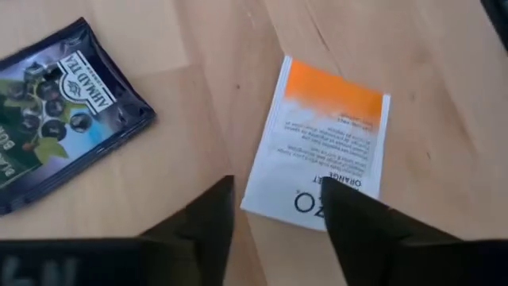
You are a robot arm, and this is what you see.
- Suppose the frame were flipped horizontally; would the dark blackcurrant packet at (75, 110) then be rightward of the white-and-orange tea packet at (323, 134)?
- Yes.
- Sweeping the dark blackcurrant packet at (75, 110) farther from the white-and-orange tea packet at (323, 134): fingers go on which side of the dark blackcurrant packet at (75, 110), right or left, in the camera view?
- Right.
